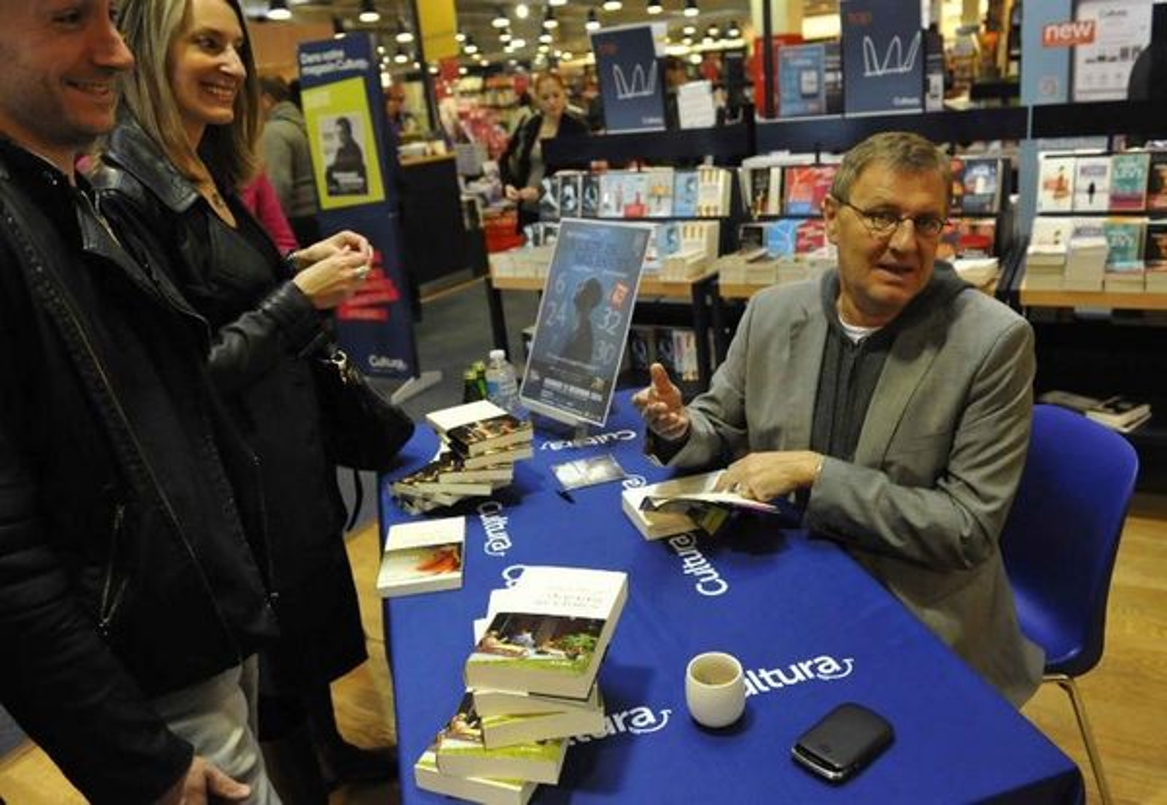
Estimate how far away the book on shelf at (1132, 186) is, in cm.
323.6
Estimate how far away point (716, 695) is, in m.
1.13
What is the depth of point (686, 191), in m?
4.31
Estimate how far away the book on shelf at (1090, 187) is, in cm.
330.3
